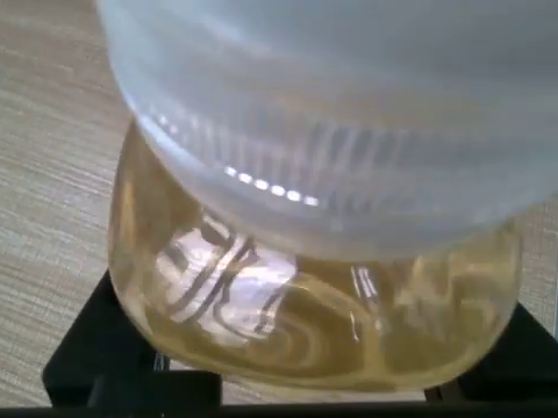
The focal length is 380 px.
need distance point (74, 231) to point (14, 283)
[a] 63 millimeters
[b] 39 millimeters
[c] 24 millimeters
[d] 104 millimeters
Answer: [b] 39 millimeters
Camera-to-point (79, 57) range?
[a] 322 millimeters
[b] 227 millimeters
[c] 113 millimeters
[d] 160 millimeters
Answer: [b] 227 millimeters
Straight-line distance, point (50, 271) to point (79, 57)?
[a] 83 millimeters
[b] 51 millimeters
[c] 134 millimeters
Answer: [c] 134 millimeters
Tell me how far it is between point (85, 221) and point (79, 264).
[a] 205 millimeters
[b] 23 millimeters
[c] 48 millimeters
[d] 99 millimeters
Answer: [b] 23 millimeters
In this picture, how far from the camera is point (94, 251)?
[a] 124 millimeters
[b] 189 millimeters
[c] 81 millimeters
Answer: [b] 189 millimeters
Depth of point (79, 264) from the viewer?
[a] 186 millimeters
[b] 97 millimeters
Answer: [a] 186 millimeters
